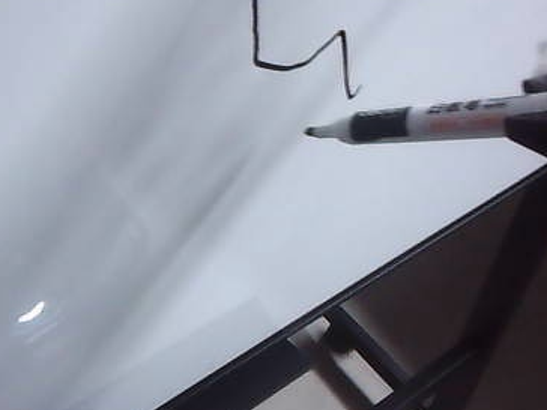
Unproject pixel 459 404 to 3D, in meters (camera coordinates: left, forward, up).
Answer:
(-0.283, 1.079, -0.307)

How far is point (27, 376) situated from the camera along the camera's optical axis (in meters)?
0.345

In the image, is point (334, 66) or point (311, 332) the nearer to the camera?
point (334, 66)

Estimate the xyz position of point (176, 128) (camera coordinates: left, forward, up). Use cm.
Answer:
(4.3, 30.2, 3.4)

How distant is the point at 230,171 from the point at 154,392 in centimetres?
17.8

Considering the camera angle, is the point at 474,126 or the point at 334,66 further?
the point at 334,66

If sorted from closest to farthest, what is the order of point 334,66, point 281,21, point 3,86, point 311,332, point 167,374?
1. point 3,86
2. point 281,21
3. point 334,66
4. point 167,374
5. point 311,332

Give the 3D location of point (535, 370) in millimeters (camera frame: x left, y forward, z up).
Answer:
(-376, 1025, -239)

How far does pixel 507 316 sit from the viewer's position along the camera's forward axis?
876 mm

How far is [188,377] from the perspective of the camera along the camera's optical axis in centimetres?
45.7

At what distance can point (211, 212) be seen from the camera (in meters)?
0.358

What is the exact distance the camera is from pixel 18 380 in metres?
0.343

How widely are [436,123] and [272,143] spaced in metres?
0.102

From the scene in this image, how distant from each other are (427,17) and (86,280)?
0.225m

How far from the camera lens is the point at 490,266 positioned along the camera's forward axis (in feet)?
2.795

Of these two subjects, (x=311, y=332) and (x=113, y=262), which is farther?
(x=311, y=332)

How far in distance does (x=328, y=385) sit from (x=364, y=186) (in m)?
0.841

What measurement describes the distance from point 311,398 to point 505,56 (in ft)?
2.842

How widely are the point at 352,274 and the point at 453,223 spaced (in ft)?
0.371

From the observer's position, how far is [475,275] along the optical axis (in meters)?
0.901

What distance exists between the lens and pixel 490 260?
0.852m

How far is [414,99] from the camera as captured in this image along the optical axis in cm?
41.7

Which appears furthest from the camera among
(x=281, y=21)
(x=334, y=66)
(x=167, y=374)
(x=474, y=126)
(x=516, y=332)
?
(x=516, y=332)
